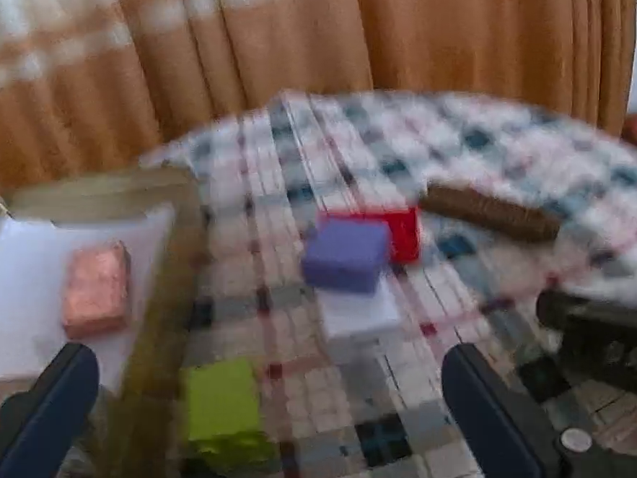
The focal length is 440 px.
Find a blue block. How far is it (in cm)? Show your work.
Position in the image: (346, 257)
Endpoints: (306, 248), (388, 260)
Size in pixels = √((388 − 306)² + (260 − 248)²) = 83 px
Real size ≈ 4.2 cm
Distance from the camera = focal length × real size ÷ size in pixels = 440 × 4.2 ÷ 83 = 22.3 cm
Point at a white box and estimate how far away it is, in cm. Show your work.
Position in the image: (358, 326)
Endpoints: (321, 329), (399, 311)
Size in pixels = √((399 − 321)² + (329 − 311)²) = 80 px
Real size ≈ 3.9 cm
Distance from the camera = focal length × real size ÷ size in pixels = 440 × 3.9 ÷ 80 = 21.4 cm
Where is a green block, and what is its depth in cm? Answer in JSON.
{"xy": [222, 401], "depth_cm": 17.4}
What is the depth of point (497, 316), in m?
0.208
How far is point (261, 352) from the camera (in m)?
0.231
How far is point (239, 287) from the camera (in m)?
0.277
